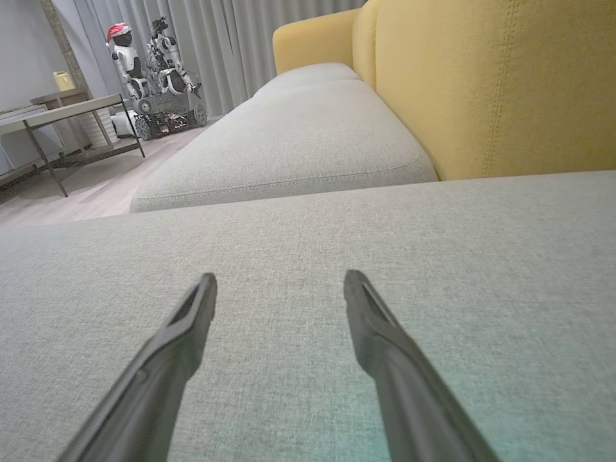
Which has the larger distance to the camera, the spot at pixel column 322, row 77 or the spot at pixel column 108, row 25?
the spot at pixel column 108, row 25
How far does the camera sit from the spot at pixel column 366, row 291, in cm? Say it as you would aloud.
ten centimetres
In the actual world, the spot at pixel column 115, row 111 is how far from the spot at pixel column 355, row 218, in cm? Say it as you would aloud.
three hundred sixty-five centimetres
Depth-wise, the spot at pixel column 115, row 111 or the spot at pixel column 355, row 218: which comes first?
the spot at pixel column 355, row 218
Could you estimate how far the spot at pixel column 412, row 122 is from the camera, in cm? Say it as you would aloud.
seventy-three centimetres
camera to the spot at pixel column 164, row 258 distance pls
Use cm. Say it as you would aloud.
twenty-five centimetres
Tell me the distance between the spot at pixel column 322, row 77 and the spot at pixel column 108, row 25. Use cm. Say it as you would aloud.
two hundred ninety-four centimetres
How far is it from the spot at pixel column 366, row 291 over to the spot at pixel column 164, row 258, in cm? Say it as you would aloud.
twenty centimetres
